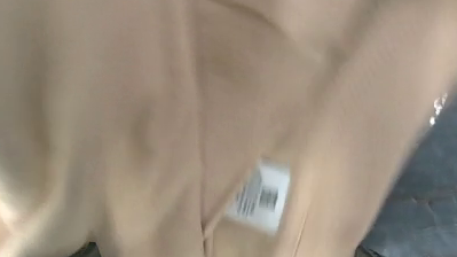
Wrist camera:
Which edge of the photo, left or right, is the tan cloth seen at <86, 79> farther from?
=> right
Scanning sideways across the image, starting from which edge, right or left, would the tan cloth seen at <86, 79> turn up later?
=> right
